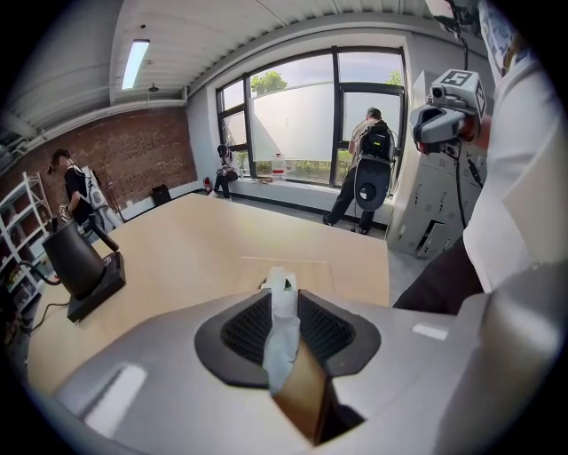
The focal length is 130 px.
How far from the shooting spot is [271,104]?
6.202 ft

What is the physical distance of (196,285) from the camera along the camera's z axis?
0.213 m

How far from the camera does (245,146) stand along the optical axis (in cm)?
255.7

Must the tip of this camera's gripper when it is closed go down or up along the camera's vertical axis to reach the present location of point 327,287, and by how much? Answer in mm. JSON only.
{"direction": "down", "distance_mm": 52}

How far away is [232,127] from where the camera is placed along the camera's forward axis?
2.514m

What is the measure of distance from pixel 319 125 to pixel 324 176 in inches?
32.07

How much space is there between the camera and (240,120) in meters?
2.331

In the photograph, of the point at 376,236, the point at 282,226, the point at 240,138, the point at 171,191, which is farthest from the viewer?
the point at 171,191

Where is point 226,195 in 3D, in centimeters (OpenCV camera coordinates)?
(-116.7, -64.8, 259.8)

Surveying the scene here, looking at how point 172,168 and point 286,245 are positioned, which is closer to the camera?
point 286,245

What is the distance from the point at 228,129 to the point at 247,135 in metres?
0.723

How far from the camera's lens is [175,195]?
3.018 m

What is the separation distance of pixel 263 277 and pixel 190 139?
14.561ft

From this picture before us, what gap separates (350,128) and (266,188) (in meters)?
1.682

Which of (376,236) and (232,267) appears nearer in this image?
(232,267)

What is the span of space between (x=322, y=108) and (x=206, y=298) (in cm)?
244.6

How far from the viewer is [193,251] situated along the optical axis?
0.296 metres

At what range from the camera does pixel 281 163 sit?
2.172m

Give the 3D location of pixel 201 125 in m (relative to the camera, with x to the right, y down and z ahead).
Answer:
(-2.002, -2.451, 2.491)

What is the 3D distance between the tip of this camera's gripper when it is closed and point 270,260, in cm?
16.8

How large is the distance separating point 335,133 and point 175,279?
7.373ft

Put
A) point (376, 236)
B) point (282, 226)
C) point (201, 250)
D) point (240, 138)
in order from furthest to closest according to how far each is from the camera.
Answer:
1. point (240, 138)
2. point (376, 236)
3. point (282, 226)
4. point (201, 250)

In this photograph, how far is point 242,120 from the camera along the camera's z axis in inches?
90.95

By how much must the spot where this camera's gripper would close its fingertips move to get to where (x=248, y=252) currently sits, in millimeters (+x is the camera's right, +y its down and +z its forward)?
(-88, 6, 184)

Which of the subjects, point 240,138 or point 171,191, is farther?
point 171,191

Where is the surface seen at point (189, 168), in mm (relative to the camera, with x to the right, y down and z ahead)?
(-2654, -1643, 3156)

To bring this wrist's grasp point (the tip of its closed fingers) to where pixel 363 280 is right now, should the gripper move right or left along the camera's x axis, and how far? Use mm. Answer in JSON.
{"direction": "right", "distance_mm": 142}
